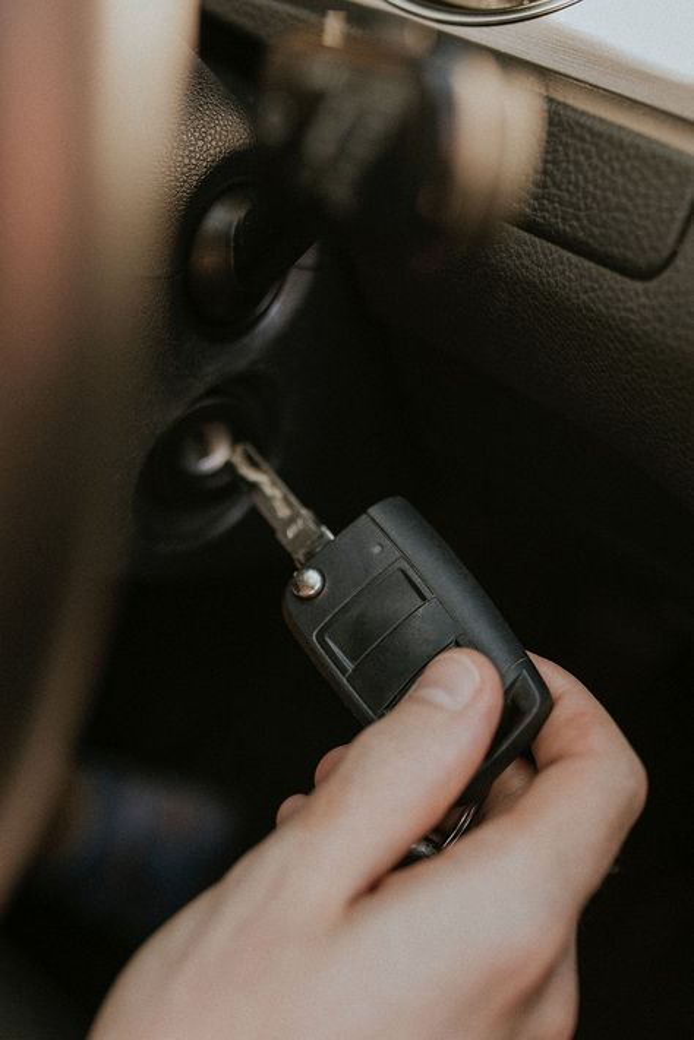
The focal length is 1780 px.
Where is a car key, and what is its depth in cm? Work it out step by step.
Location: (393, 618)
Opposite edges: (220, 424), (516, 758)
Size in pixels = sqrt((516 - 220)^2 + (758 - 424)^2) = 446 px
Actual size ≈ 10.3 cm
Distance from the camera = focal length * actual size / size in pixels = 1780 * 10.3 / 446 = 41.1 cm
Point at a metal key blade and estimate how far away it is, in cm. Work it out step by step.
Location: (278, 505)
Opposite edges: (229, 439), (314, 553)
Size in pixels = sqrt((314 - 229)^2 + (553 - 439)^2) = 142 px
Actual size ≈ 3.7 cm
Distance from the camera = focal length * actual size / size in pixels = 1780 * 3.7 / 142 = 46.4 cm
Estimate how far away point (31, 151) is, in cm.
33.8
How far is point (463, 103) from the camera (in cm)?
40.9
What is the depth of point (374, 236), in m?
0.45
